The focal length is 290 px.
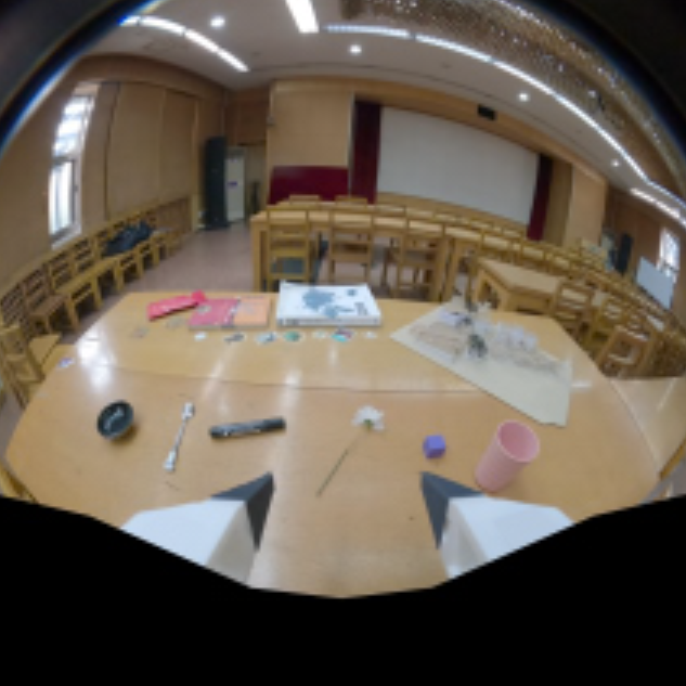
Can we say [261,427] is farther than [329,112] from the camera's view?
No

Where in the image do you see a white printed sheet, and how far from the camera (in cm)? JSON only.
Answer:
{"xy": [326, 303], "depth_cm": 80.1}

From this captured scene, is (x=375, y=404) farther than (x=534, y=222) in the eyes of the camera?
No

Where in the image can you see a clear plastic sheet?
(482, 349)

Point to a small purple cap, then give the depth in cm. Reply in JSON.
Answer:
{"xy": [437, 447], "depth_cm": 42.7}

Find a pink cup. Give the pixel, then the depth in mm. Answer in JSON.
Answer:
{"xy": [505, 456], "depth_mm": 327}

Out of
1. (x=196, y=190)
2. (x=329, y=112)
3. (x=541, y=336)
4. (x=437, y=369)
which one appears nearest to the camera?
(x=437, y=369)

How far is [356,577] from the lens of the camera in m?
0.268

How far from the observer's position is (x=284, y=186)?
5212 mm

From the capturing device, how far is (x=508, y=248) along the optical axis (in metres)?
2.251

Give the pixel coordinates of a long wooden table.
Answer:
[76, 466]

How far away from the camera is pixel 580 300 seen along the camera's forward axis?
1323mm

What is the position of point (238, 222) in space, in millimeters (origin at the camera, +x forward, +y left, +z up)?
(5781, 2372, 2754)

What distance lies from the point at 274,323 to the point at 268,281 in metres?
1.806

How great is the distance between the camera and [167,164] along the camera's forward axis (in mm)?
3456

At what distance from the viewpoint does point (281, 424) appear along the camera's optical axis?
1.519 feet

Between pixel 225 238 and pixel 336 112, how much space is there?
3.418m

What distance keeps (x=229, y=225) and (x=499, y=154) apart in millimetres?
6896

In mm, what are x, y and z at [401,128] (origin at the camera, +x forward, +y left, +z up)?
(5134, -1381, 5048)

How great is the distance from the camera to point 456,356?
0.691 m

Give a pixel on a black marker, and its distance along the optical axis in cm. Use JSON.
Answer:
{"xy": [248, 427], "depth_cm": 44.5}

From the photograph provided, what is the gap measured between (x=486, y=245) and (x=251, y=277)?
244.7cm

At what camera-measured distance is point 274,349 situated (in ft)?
2.163
